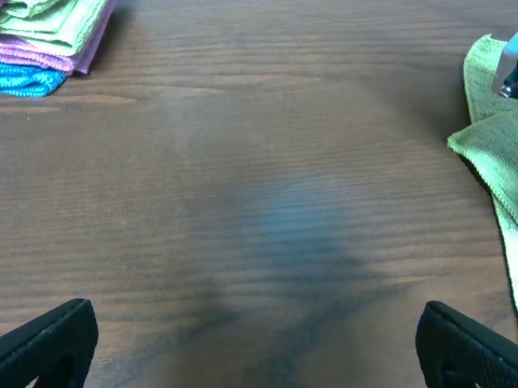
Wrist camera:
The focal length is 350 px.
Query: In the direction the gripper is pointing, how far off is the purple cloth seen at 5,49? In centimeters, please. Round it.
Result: Estimated 21 centimeters.
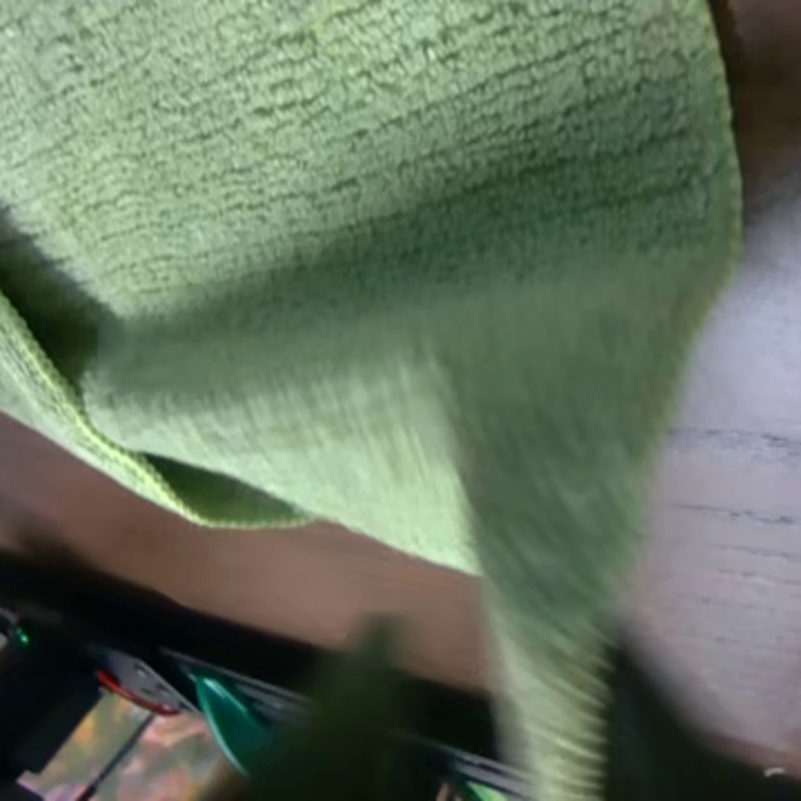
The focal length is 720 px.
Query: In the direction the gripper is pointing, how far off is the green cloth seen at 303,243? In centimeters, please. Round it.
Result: Estimated 6 centimeters.
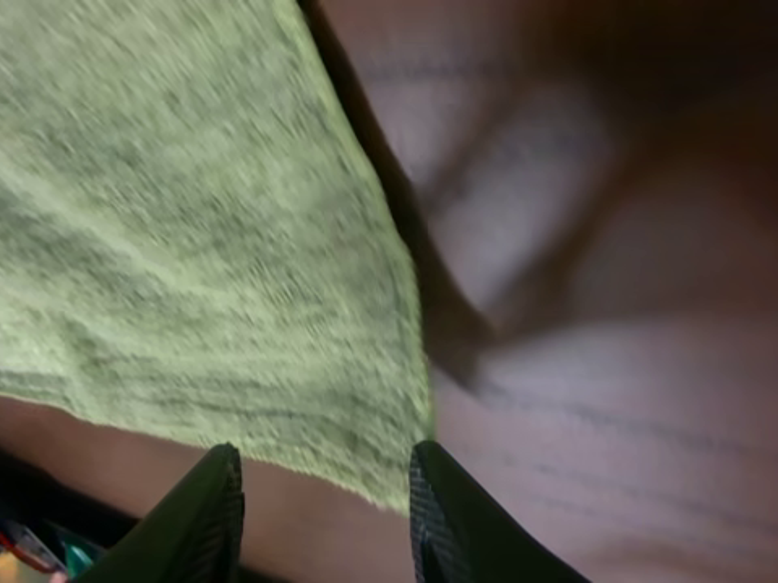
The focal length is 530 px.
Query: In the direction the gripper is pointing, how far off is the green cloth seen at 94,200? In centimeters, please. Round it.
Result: Estimated 5 centimeters.
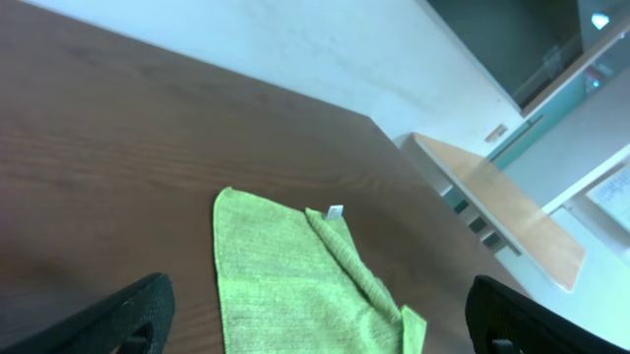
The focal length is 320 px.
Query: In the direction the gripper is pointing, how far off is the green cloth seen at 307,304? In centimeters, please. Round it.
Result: Estimated 18 centimeters.
